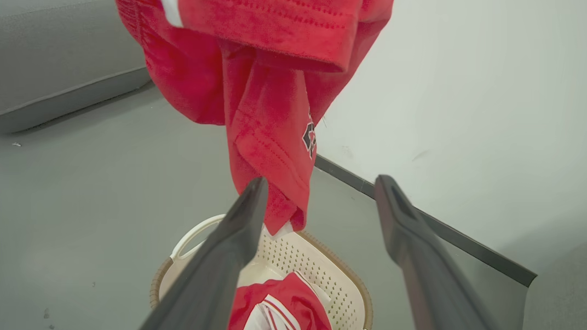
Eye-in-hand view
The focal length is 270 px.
[INFO] depth of the spot at (430, 14): 44 cm
[INFO] closer to camera (the spot at (523, 133) vs the spot at (53, 44)): The spot at (523, 133)
[INFO] distance from the spot at (430, 14) to the spot at (525, 100): 21 cm
